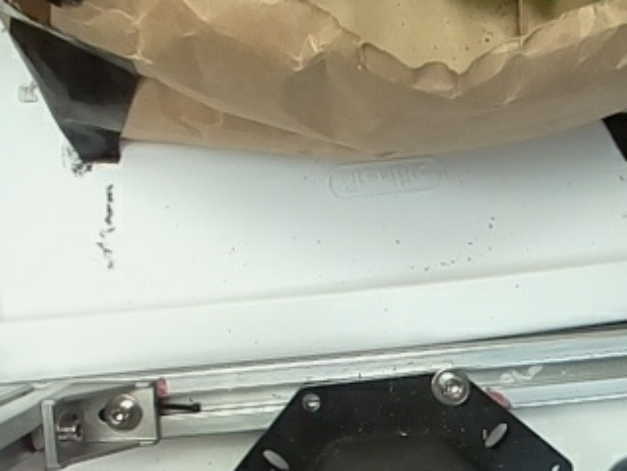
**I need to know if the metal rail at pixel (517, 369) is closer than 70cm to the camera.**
yes

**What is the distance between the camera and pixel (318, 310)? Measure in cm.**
30

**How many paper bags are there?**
There is one paper bag.

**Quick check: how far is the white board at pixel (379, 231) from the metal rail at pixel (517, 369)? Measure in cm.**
9

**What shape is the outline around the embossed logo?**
It is a rounded, elongated oval.

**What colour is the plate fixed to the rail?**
The plate is black.

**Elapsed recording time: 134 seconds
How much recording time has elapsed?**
134 seconds of recording time have elapsed.

